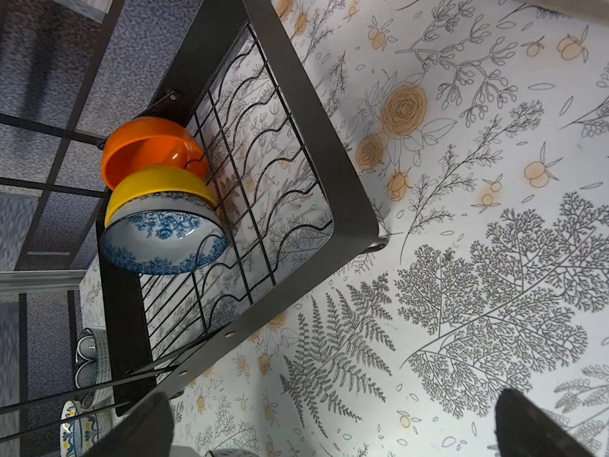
Compared with the fingertips, the yellow bowl at (156, 178) sits off to the side by seven inches left.
Moving straight along its axis, the tool tip reaches the level of the blue-flowered bowl at (163, 235) after eleven inches.
The lateral offset of the blue-flowered bowl at (163, 235) from the gripper fingertips is eight inches left.
For alignment with the part-loaded dish rack at (295, 213), the direction of travel is left.
The forward offset of the yellow bowl at (156, 178) from the gripper's fingertips along the approach axis is ten inches.
